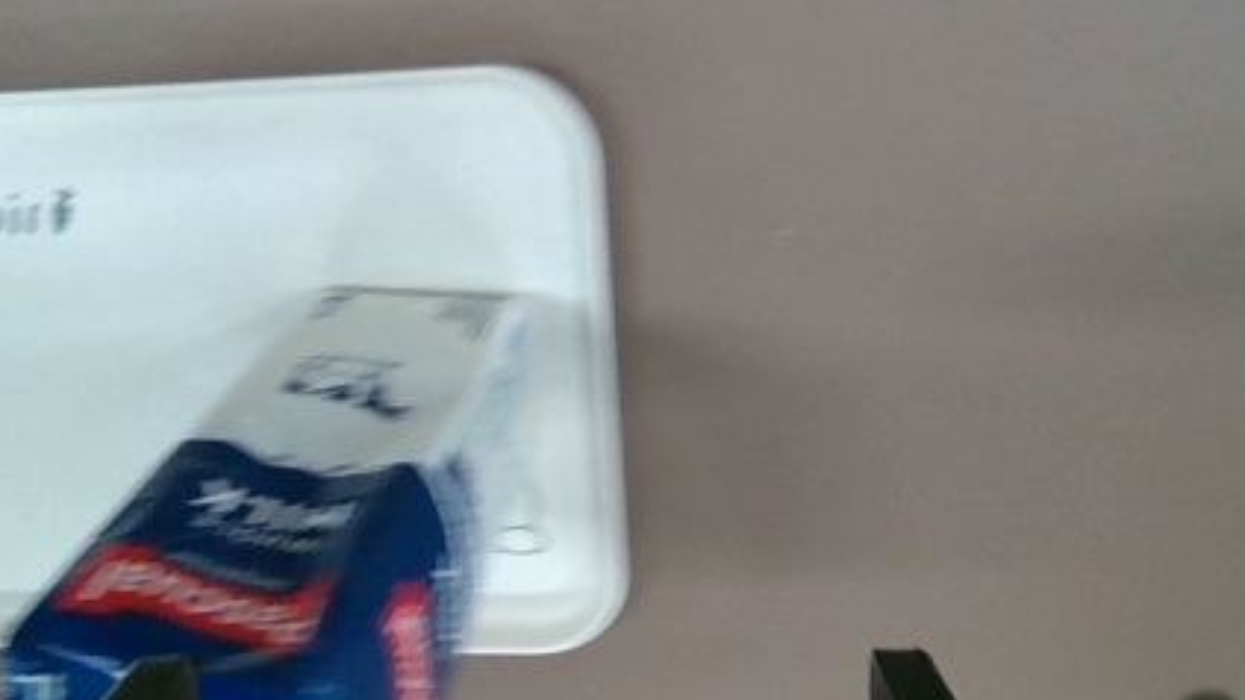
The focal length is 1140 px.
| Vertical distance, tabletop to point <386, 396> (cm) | 9.1 |
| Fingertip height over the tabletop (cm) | 23.6 |
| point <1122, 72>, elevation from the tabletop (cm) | 0.0 |
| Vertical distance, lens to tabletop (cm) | 37.3 |
